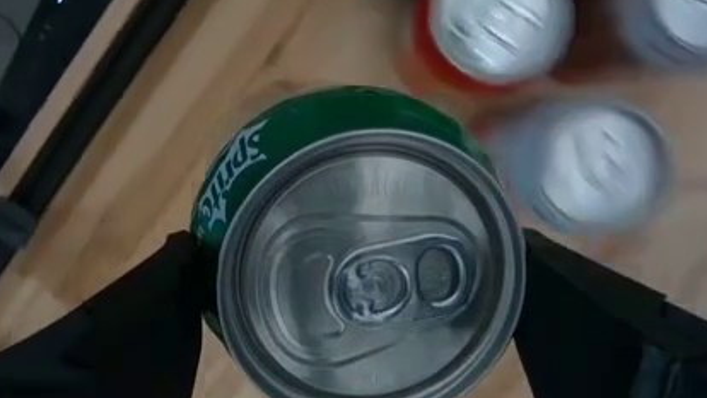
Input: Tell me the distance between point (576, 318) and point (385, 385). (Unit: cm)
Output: 3.8 cm
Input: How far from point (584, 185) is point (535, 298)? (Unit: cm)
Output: 17.1 cm
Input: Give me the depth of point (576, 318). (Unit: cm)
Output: 8.1 cm
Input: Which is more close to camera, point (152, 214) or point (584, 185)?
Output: Point (584, 185)
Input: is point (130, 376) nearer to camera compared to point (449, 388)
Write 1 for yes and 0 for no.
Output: 1
